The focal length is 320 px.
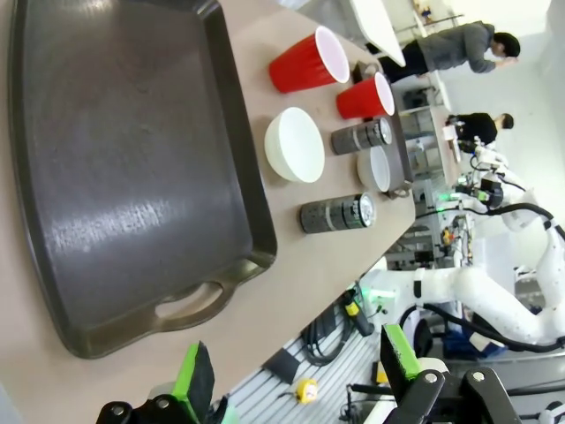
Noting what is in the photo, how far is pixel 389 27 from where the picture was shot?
138.1 centimetres

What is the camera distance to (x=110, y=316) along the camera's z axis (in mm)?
253

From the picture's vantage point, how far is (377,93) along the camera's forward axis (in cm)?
60.0

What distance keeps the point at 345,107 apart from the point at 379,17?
3.158 feet

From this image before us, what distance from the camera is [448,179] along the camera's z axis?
7.223 ft

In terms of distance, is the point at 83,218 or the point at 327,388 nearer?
the point at 83,218

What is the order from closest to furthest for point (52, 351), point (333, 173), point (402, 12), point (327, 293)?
1. point (52, 351)
2. point (327, 293)
3. point (333, 173)
4. point (402, 12)

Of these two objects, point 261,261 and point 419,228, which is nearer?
point 261,261

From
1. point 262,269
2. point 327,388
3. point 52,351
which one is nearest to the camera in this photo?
point 52,351

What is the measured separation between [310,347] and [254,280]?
0.399m

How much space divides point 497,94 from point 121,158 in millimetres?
5205

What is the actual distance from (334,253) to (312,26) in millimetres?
511

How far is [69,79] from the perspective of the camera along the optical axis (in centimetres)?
23.4

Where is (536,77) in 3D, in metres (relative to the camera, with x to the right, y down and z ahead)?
(3.751, -2.060, 3.314)

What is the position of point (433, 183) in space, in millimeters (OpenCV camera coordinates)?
(1192, -266, 2335)

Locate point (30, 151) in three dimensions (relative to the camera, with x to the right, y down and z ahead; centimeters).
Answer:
(-21.1, -5.5, 20.5)

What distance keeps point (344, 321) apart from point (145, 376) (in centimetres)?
70.5

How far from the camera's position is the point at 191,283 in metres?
0.332

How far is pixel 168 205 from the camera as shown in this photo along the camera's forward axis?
0.318 meters

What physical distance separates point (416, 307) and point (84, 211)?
38.56 inches

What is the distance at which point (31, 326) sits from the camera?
0.628 ft

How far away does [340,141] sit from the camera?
2.043 feet

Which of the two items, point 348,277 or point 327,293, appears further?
point 348,277
